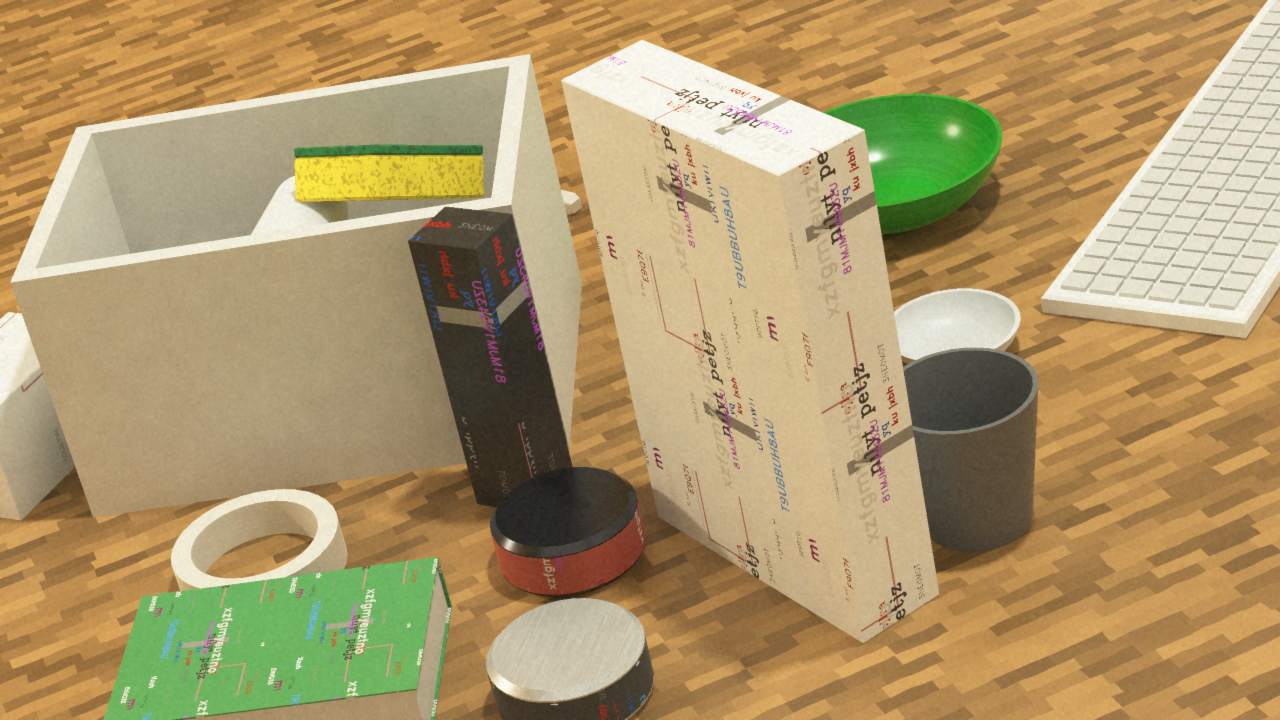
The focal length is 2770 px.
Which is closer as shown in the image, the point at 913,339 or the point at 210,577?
the point at 210,577

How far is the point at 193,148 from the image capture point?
1785 millimetres

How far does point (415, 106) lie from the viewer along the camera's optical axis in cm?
176.5

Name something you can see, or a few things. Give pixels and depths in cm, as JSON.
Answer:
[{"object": "can", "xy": [571, 663], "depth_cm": 143.5}, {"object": "cup", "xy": [979, 461], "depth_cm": 146.8}]

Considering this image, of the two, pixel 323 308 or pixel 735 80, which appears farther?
pixel 323 308

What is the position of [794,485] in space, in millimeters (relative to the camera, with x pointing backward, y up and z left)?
(-1442, -65, -80)

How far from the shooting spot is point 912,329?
1.700 metres

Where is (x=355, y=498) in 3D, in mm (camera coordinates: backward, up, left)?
(-1672, -84, 172)

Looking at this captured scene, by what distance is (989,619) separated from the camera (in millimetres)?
1458

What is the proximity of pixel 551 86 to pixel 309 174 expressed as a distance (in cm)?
47.3

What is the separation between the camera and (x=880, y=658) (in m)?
1.448

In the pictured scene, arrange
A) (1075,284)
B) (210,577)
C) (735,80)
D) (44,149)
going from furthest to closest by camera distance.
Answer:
(44,149) → (1075,284) → (210,577) → (735,80)

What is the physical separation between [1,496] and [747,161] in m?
0.616

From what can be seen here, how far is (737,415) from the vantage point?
1.459m

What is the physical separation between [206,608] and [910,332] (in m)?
0.464

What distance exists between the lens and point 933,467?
1.477 m

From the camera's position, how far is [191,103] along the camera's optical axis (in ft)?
7.249

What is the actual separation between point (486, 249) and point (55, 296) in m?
0.275
